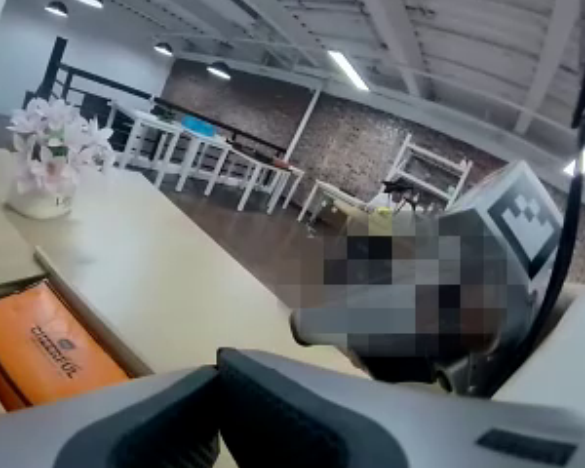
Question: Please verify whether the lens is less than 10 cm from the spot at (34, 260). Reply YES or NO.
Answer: NO

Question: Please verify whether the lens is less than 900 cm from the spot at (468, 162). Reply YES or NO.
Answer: YES

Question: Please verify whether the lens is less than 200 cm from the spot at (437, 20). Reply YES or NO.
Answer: NO

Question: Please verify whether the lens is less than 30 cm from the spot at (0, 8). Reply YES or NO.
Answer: NO

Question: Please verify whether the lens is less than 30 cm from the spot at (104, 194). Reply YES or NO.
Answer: NO

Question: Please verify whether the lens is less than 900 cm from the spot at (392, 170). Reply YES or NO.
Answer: YES

